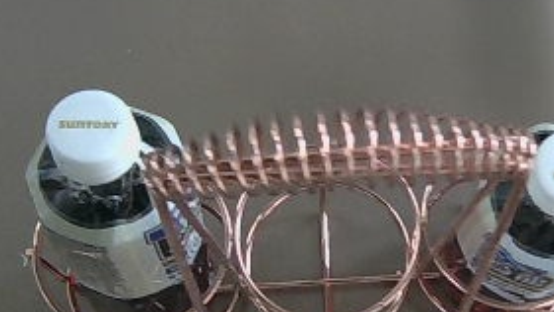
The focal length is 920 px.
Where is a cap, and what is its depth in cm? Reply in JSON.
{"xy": [91, 129], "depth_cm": 32.0}
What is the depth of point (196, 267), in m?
0.431
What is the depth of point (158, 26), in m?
0.577
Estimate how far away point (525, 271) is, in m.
0.371
